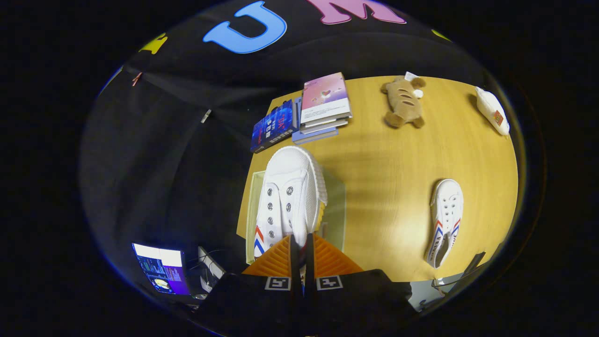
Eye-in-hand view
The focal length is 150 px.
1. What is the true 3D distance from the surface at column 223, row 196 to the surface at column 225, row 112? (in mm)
approximately 695 millimeters
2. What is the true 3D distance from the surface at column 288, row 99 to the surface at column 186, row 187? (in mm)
approximately 861 millimeters
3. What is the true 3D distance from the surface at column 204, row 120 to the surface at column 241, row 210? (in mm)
approximately 764 millimeters
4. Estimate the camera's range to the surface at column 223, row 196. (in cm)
approximately 92.4 centimeters
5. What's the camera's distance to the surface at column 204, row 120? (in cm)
approximately 84.3 centimeters
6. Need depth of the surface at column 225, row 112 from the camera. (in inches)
approximately 37.2 inches
